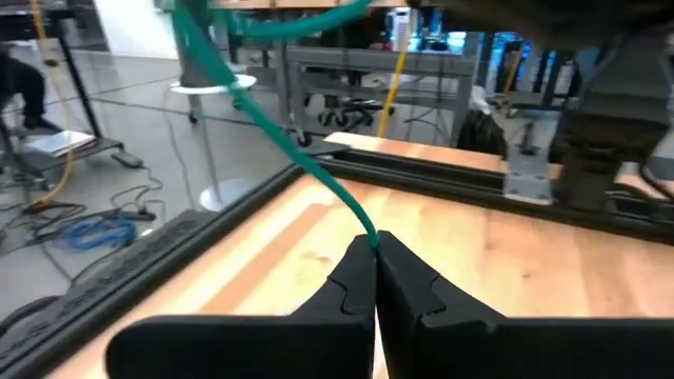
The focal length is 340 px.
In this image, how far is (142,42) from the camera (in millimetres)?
5082

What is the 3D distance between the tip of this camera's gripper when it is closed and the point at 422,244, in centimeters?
27.6

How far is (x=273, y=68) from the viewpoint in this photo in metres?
2.937

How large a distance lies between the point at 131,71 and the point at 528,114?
526.0 cm

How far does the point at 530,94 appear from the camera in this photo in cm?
308.3

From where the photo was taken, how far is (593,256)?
349 millimetres

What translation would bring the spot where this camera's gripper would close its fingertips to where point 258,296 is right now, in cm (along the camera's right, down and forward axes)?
(-8.4, 7.5, 20.1)

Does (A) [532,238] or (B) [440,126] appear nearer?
(A) [532,238]

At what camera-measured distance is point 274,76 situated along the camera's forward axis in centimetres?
288.4

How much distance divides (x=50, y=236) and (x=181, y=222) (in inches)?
69.77

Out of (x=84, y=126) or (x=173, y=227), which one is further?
(x=84, y=126)

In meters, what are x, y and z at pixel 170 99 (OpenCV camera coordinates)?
(-1.853, -1.020, 3.703)

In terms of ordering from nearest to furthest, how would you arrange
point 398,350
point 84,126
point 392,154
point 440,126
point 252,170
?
1. point 398,350
2. point 392,154
3. point 440,126
4. point 252,170
5. point 84,126

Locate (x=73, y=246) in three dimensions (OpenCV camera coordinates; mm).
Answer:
(-1244, 252, 1575)

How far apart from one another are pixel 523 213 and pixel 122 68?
20.350 ft

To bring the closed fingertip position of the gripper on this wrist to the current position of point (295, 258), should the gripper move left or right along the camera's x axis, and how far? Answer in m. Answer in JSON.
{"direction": "left", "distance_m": 0.056}

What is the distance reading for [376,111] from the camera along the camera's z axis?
2974mm

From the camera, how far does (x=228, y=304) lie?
302mm

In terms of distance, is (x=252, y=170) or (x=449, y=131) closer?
(x=449, y=131)

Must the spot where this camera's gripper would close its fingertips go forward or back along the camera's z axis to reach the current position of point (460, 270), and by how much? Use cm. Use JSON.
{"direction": "forward", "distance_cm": 22.6}

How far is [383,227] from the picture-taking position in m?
0.400

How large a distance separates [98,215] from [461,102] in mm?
2065

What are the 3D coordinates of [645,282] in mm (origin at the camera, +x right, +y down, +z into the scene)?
(285, 84, 315)

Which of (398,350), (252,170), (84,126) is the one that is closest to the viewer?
(398,350)

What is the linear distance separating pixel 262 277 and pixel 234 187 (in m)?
1.798

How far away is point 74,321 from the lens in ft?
0.873

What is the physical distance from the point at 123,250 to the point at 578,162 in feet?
5.709
